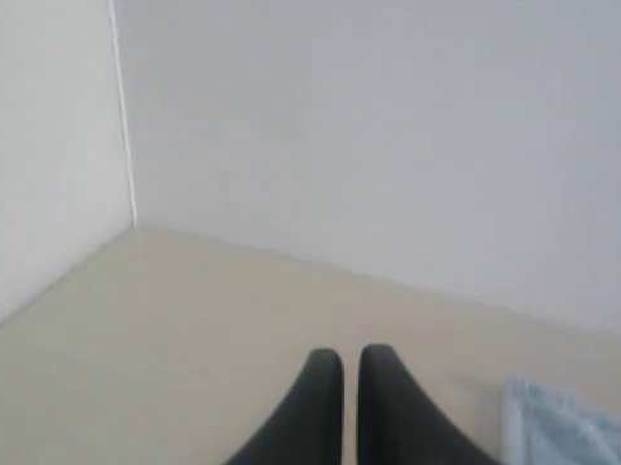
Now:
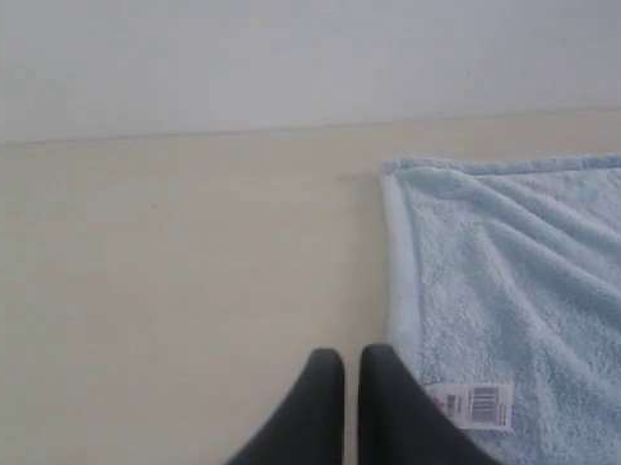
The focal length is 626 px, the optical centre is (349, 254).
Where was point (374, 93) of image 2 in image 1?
[518, 292]
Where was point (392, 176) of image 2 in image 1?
[517, 400]
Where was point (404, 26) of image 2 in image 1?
[570, 244]
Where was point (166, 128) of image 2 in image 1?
[309, 260]
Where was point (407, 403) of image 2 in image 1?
on the gripper
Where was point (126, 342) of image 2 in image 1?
out of view
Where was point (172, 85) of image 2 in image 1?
[327, 228]
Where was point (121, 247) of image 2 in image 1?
[236, 398]
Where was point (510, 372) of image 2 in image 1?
out of view
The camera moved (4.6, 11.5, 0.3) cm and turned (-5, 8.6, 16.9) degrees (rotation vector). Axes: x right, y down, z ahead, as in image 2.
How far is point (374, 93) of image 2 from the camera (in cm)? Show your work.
Match in image 1: (518, 292)
Lens distortion: small
Without the rotation = (518, 292) rotated by (5, -8.6, -16.9) degrees = (418, 202)
Disparity in y = 202 − 93 = 109 px
Pixels from centre = 202 − 254 = -52 px
Depth = (focal length × move down − pixels from centre × move ahead) / disparity = (626 × 11.5 − (-52) × 0.3) / 109 = (7199 − (-15.6)) / 109 = 7214.6 / 109 = 66.2 cm
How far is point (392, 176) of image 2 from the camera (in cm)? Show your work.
Match in image 1: (517, 400)
Lens distortion: small
Without the rotation = (517, 400) rotated by (5, -8.6, -16.9) degrees = (445, 301)
Disparity in y = 301 − 176 = 125 px
Pixels from centre = 301 − 254 = 47 px
Depth = (focal length × move down − pixels from centre × move ahead) / disparity = (626 × 11.5 − 47 × 0.3) / 125 = (7199 − 14.1) / 125 = 7184.9 / 125 = 57.5 cm
